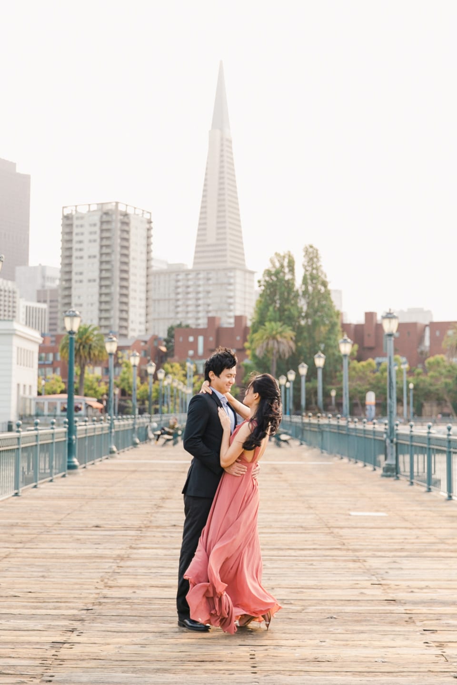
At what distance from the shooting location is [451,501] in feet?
49.4

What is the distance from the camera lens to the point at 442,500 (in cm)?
1520

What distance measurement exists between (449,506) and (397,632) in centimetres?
879

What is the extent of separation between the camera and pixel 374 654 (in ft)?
17.1

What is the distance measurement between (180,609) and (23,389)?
6757 cm

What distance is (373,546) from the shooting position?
9797 mm

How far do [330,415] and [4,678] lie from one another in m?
32.9

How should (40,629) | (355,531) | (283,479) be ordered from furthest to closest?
(283,479) → (355,531) → (40,629)

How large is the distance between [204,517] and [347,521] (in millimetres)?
6654

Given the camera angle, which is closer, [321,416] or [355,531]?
[355,531]

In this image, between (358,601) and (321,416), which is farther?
(321,416)

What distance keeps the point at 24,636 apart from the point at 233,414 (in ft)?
6.60

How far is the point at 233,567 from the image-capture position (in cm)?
568

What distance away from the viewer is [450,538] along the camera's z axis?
1048cm

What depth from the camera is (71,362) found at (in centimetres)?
2158

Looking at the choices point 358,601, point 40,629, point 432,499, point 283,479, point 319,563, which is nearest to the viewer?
point 40,629

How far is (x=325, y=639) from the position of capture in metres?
5.60

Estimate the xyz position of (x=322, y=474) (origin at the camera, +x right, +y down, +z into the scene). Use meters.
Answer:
(2.43, 3.38, 21.95)

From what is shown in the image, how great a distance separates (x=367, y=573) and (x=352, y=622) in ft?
6.76

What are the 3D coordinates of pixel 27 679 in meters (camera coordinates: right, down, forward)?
(-1.09, 1.83, 4.64)

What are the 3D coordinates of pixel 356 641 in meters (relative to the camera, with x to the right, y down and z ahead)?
(0.83, 1.94, 5.53)

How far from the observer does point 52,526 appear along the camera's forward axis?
11.3m
